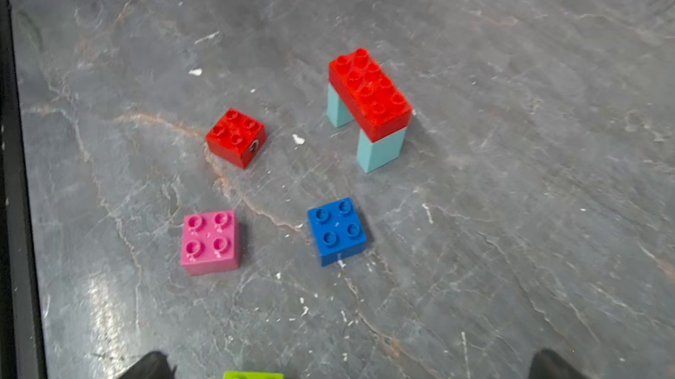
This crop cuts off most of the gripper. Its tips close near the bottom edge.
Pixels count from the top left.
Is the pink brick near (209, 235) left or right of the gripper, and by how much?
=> left: 0.093 m
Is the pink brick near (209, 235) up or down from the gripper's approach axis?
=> down
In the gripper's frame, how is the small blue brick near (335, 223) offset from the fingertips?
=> left: 0.013 m, down: 0.064 m, forward: 0.139 m
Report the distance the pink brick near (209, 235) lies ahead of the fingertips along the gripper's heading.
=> 0.127 m
